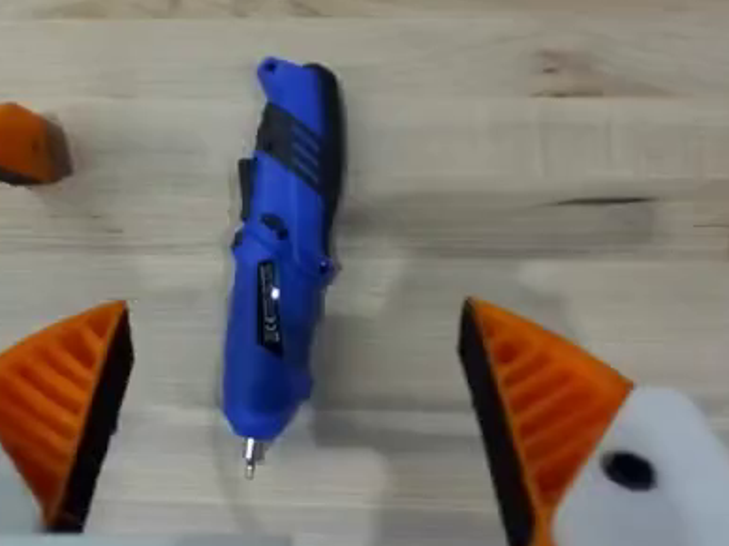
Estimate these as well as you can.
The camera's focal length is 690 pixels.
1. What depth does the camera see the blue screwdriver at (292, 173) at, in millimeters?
357
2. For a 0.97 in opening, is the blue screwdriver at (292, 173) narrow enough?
No.
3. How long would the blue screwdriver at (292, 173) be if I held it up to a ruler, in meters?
0.200
